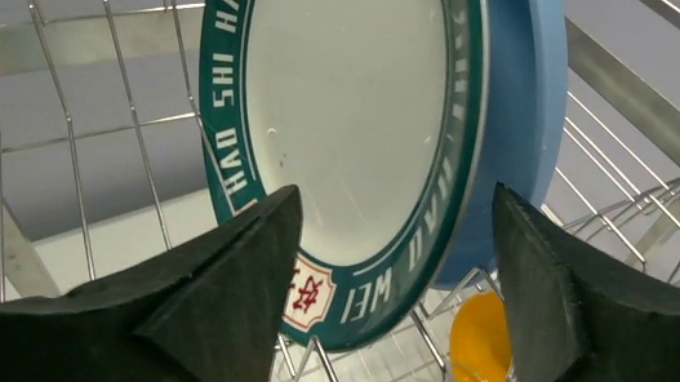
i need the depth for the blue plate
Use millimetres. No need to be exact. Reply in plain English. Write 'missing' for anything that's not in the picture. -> About 130 mm.
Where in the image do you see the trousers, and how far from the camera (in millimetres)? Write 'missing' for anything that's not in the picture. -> missing
